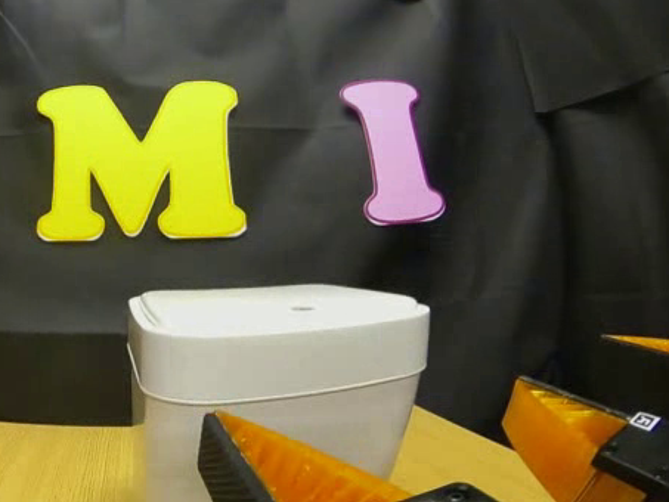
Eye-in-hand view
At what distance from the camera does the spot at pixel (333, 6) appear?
The spot at pixel (333, 6) sits about 0.815 m away.
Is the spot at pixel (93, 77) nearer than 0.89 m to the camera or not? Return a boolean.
True
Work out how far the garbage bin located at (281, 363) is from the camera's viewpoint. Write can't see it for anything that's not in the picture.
Around 0.244 m.
